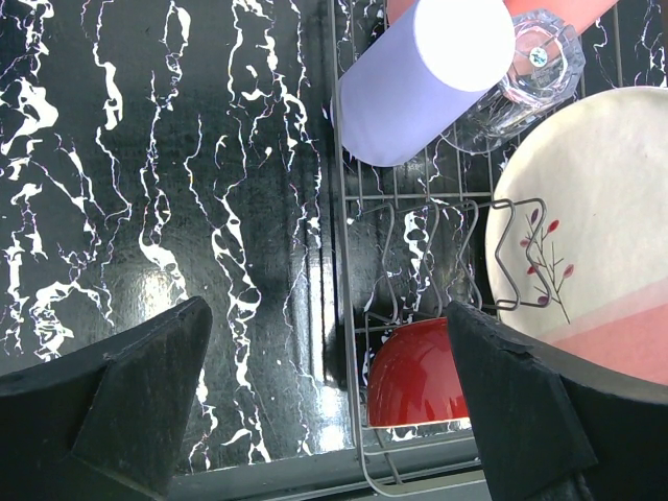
the spot at (18, 236) camera range (millimetres) = 296
the spot at (302, 37) camera depth (millimetres) = 346
the spot at (46, 390) camera range (millimetres) = 63
the spot at (372, 163) z-depth (millimetres) = 322
